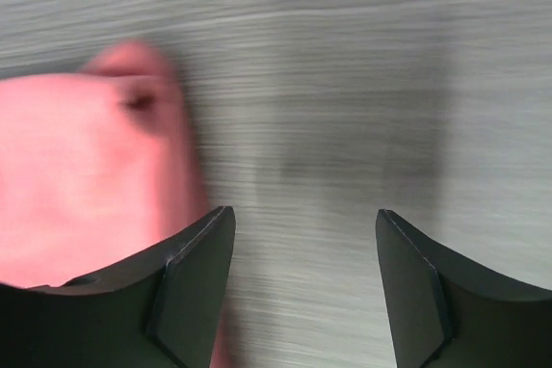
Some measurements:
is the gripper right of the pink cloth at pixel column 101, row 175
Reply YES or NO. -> YES.
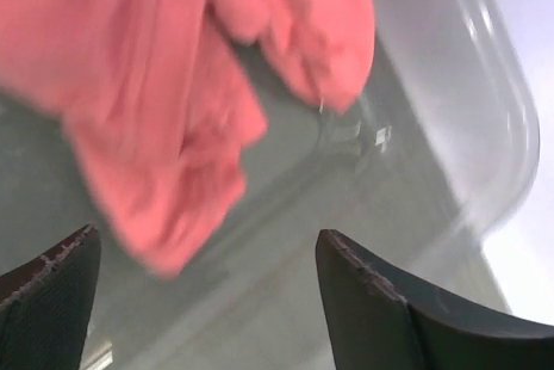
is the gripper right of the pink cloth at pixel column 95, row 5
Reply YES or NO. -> YES.
